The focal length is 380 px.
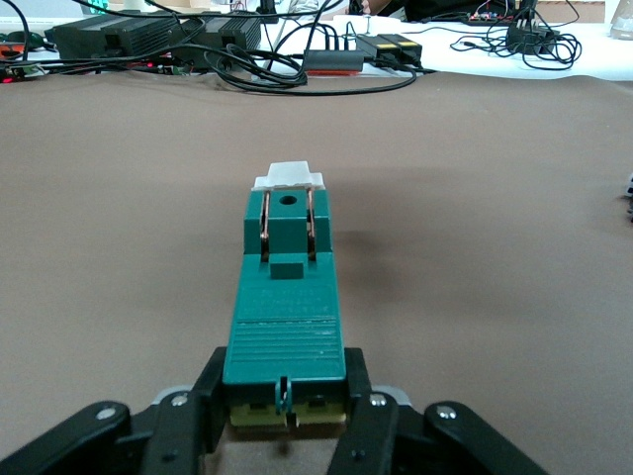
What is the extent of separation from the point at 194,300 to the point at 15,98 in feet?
1.524

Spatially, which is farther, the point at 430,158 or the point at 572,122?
the point at 572,122

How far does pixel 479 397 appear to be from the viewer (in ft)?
0.518

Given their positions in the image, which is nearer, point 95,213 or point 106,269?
point 106,269

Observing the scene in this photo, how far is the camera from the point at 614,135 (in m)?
0.390

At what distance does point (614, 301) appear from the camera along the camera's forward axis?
7.95 inches

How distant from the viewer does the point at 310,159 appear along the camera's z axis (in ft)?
1.115

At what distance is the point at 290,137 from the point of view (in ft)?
1.251

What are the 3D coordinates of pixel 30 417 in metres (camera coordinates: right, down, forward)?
(-0.115, 0.069, 0.151)

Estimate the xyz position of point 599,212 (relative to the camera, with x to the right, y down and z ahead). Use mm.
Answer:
(201, -21, 272)

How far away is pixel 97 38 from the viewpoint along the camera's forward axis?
58.9 cm

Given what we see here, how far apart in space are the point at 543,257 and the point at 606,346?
0.066 m

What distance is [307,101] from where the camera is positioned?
47.2cm

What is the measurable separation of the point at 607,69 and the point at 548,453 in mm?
717

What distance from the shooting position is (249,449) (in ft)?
0.465

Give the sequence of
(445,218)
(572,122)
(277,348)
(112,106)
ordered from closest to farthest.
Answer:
(277,348) → (445,218) → (572,122) → (112,106)

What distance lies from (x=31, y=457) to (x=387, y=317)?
146 mm

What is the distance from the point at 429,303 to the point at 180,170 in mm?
231

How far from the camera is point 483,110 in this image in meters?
0.449

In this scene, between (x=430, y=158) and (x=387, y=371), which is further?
(x=430, y=158)

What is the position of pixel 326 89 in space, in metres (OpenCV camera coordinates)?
(0.010, -0.202, 0.508)

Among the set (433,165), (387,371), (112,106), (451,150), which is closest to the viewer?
(387,371)

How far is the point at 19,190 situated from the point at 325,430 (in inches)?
11.71
